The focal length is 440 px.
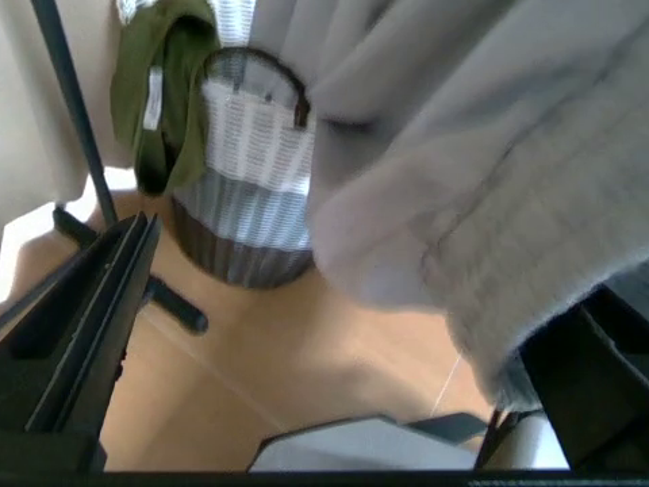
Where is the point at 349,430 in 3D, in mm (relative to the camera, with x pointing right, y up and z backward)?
(27, -214, -514)

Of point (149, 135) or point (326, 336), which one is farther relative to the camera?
point (326, 336)

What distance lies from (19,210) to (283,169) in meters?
0.56

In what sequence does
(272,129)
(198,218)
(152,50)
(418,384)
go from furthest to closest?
(418,384), (198,218), (272,129), (152,50)

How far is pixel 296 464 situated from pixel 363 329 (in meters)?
0.47

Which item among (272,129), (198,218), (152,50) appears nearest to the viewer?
(152,50)

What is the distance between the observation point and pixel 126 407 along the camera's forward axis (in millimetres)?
756

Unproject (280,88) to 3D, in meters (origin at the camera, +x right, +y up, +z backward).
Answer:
(-0.056, 0.193, -0.550)

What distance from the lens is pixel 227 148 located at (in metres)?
0.61

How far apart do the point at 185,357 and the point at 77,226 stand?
1.181ft

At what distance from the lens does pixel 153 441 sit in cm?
74.0

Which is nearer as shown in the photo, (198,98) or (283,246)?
(198,98)

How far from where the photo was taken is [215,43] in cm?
51.4

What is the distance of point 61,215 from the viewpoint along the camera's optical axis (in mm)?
884

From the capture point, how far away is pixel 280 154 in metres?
0.61

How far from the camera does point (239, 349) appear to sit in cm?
85.6

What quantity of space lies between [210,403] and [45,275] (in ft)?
1.37

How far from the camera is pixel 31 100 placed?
69.0 centimetres

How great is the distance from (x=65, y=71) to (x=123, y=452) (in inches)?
23.62

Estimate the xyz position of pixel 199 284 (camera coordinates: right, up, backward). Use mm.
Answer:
(-258, -84, -896)

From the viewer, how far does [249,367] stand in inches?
33.21

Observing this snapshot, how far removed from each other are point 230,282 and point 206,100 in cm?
44.2
